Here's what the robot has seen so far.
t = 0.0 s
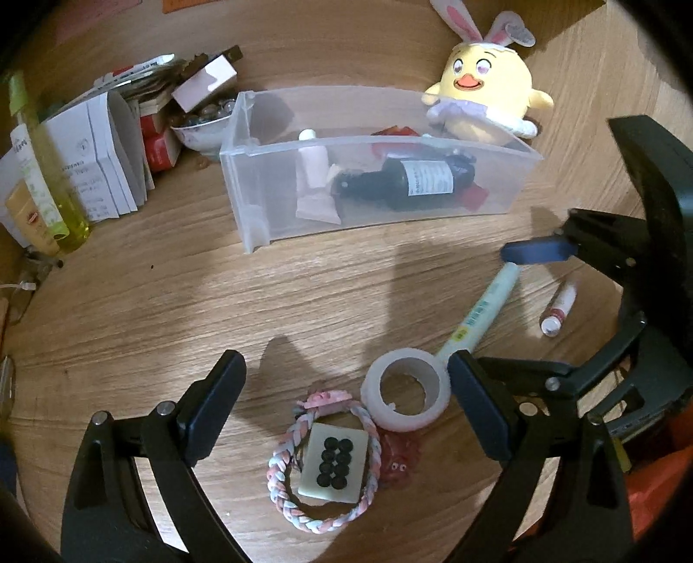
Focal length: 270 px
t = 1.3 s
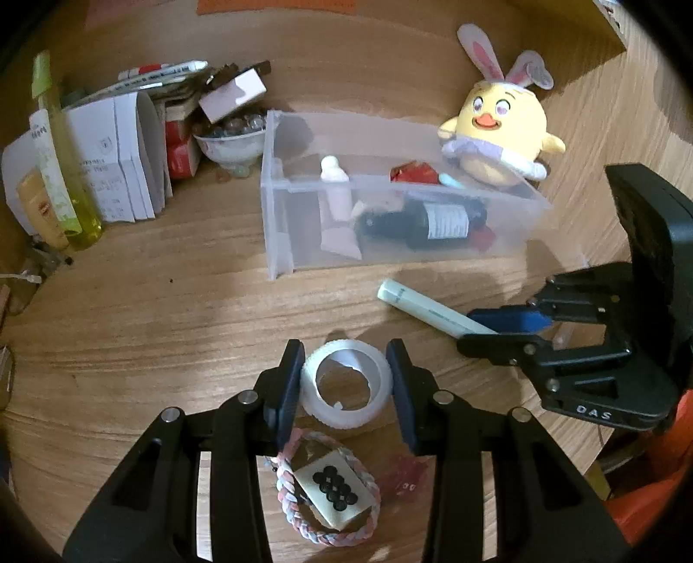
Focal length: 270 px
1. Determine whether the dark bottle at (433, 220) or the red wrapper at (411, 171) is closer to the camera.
The dark bottle
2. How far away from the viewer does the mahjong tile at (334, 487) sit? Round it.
About 9 centimeters
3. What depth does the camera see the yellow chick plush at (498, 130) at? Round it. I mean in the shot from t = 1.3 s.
About 28 centimeters
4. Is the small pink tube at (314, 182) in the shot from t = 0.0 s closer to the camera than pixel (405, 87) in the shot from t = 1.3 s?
Yes
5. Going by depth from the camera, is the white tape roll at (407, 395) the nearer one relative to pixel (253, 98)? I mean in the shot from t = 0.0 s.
Yes
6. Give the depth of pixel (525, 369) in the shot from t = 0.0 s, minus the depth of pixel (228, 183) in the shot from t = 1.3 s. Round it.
-16 centimeters
